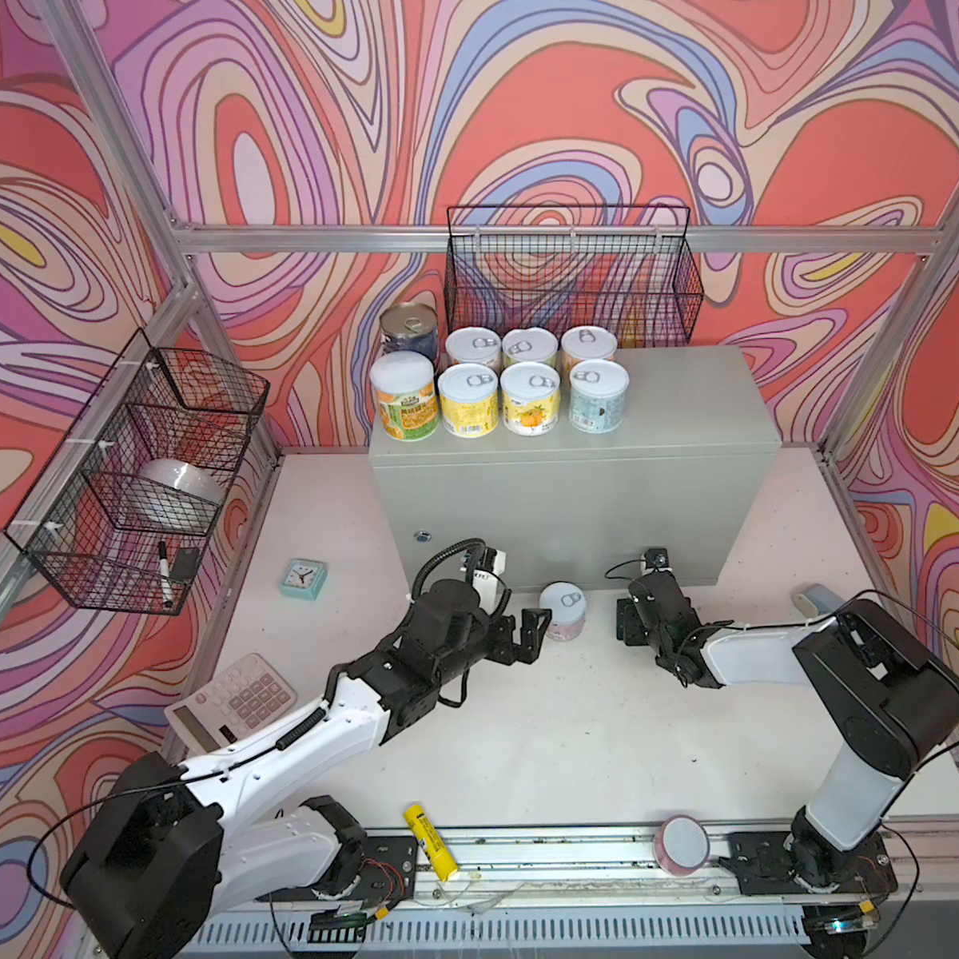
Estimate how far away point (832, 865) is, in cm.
65.7
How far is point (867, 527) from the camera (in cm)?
117.2
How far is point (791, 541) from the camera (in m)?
1.091
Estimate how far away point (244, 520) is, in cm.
116.8
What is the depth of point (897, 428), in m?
1.067
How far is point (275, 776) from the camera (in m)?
0.469
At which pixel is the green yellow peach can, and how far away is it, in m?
(408, 420), 0.728 m
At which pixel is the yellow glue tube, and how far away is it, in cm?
(425, 831), 75.8 cm
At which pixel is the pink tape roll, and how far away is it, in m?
(682, 845), 0.726 m
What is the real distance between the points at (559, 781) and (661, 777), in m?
0.143
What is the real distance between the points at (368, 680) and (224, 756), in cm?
14.9
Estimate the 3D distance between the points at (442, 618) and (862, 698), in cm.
38.6
